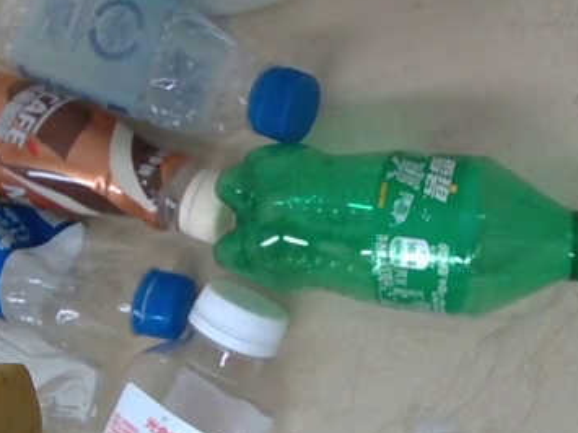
Should a person facing the camera turn right to look at the green bottle located at (399, 230)?
A: no
B: yes
Answer: A: no
If a tool sits on the right side of the white cap located at (236, 316) in the camera's view and pushes it sideways, will the white cap located at (236, 316) move away from the gripper?
A: yes
B: no
Answer: A: yes
Would a rightward swipe starting at the white cap located at (236, 316), as seen by the camera, head toward the green bottle located at (399, 230)?
A: yes
B: no
Answer: A: yes
If this photo were turned upside down, which would then appear lower in it: the white cap located at (236, 316) or the blue cap located at (284, 95)?
A: the blue cap
B: the white cap
Answer: A: the blue cap
